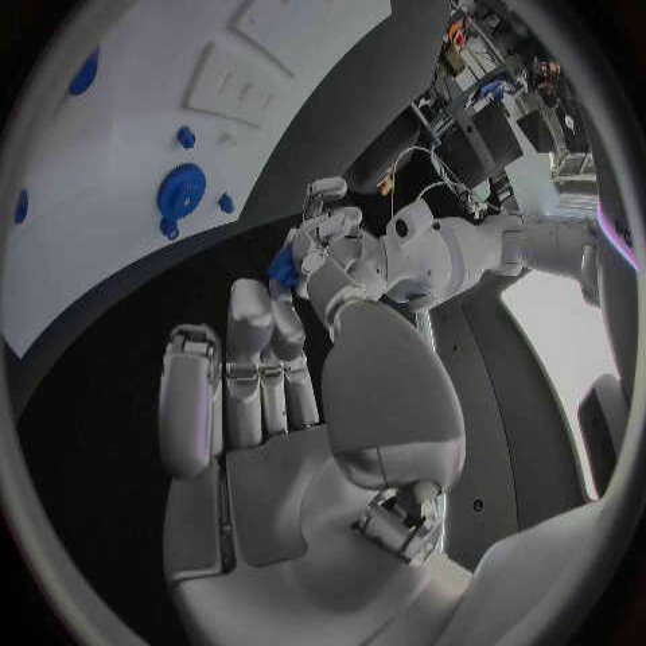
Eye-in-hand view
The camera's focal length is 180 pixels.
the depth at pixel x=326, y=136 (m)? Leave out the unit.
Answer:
0.329
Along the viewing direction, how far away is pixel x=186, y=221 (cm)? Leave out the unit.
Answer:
20.9
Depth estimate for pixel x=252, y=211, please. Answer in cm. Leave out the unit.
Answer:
36.8
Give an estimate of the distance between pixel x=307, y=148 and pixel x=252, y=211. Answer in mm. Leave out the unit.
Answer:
166
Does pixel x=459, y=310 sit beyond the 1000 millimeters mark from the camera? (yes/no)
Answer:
yes
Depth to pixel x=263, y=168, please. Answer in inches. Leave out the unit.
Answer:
10.8
